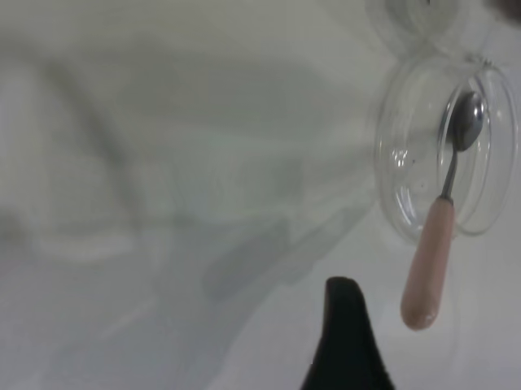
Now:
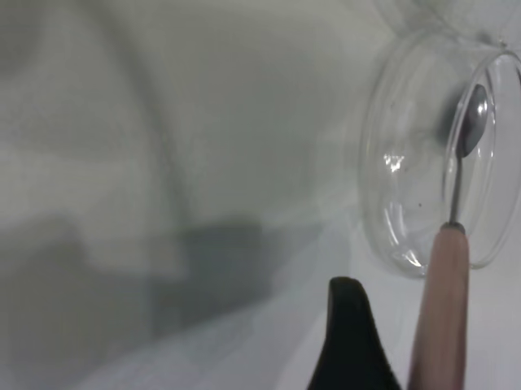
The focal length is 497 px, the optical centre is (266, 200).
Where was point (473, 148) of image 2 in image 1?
[472, 142]
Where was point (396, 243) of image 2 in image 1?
[407, 220]
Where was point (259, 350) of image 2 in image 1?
[305, 291]
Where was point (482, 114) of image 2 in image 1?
[478, 115]
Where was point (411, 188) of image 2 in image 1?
[417, 176]
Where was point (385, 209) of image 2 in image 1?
[396, 193]
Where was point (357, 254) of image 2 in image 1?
[376, 226]
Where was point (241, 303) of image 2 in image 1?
[292, 256]
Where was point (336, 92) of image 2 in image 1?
[354, 106]
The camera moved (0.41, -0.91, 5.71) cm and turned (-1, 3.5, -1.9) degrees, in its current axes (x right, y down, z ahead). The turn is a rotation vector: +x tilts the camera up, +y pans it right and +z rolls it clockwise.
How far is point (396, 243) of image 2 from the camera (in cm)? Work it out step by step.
In image 1: (407, 220)
Lens distortion: small
With the camera's turn undone = (407, 220) rotated by (1, -3.5, 1.9) degrees = (374, 215)
Shift in y = 215 − 243 = -28 px
Pixels from centre = 215 − 200 = 15 px
Depth = (focal length × move down − pixels from centre × move ahead) / shift = (497 × (-0.91) − 15 × 5.71) / (-28) = (-452.27 − 85.65) / (-28) = -537.92 / (-28) = 19.2 cm
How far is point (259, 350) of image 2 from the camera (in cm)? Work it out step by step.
In image 1: (305, 291)
Lens distortion: small
With the camera's turn undone = (305, 291) rotated by (1, -3.5, 1.9) degrees = (272, 283)
Shift in y = 283 − 350 = -67 px
Pixels from centre = 283 − 200 = 83 px
Depth = (focal length × move down − pixels from centre × move ahead) / shift = (497 × (-0.91) − 83 × 5.71) / (-67) = (-452.27 − 473.93) / (-67) = -926.2 / (-67) = 13.8 cm
